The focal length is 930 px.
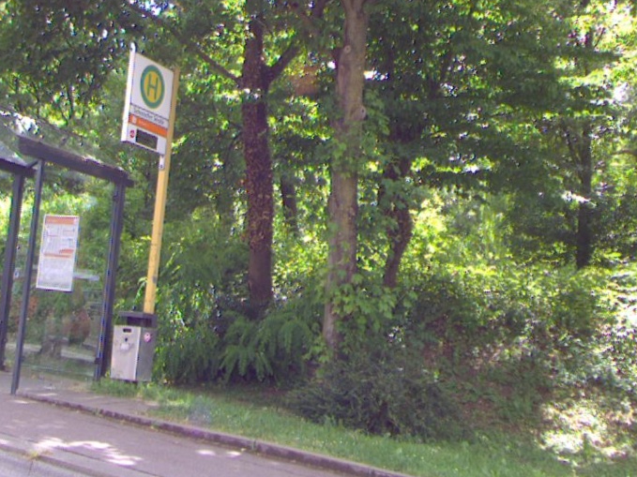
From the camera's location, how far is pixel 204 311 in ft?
43.6

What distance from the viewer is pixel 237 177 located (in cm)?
1687

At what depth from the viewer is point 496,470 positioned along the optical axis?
7.92 m

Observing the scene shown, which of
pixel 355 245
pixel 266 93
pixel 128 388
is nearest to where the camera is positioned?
pixel 128 388

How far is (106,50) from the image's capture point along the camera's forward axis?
559 inches

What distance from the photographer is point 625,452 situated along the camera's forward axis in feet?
34.5

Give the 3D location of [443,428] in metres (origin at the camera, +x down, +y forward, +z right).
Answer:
(2.14, 10.95, 1.43)

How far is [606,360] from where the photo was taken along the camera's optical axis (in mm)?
12604

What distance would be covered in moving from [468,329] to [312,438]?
5.97 metres

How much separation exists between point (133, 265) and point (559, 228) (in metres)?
9.84

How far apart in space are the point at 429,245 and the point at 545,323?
4.52 metres

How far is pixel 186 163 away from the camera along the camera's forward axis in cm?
1497

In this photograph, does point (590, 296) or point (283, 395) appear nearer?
point (283, 395)

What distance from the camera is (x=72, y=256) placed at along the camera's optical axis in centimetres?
1027

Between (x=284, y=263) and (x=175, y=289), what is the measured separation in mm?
2443

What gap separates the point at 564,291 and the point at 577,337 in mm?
821

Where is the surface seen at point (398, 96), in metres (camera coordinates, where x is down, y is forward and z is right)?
(-1.88, 13.11, 1.07)

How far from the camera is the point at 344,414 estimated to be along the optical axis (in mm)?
9619

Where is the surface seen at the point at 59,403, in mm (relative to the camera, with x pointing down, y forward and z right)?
(1490, 8408, -2424)

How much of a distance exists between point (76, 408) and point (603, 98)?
7410 mm

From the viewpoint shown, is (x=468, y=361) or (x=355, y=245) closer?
(x=355, y=245)

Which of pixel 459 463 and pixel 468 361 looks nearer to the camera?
pixel 459 463

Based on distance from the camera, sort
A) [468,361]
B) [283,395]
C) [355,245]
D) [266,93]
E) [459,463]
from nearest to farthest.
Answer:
[459,463]
[355,245]
[283,395]
[468,361]
[266,93]
